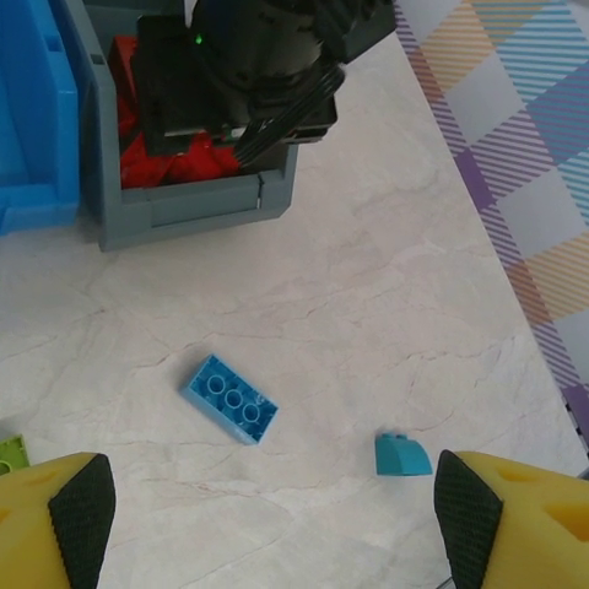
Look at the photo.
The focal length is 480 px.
Prompt: Between the blue brick at (219, 392) and the light blue lego at (401, 457), which would max() with key set to pixel x return, the light blue lego at (401, 457) or the blue brick at (219, 392)? Format: JSON
Response: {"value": "the light blue lego"}

Prompt: If this photo were flipped left to right, would the blue brick at (219, 392) appear to the right or left of the light blue lego at (401, 457)? Format: JSON
Response: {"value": "right"}

